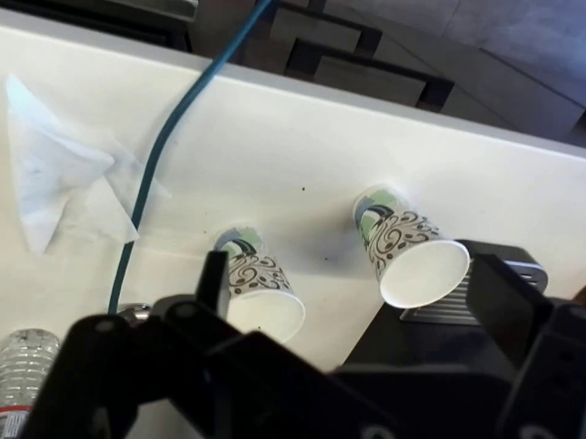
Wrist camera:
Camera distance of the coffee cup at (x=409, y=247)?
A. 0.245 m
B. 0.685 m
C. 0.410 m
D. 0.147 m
C
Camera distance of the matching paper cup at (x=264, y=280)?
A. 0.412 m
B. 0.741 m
A
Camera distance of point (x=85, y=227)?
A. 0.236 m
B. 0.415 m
B
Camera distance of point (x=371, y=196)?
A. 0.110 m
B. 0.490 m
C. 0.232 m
B
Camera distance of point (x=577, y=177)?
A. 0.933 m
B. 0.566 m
B
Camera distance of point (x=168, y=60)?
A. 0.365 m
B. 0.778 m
A
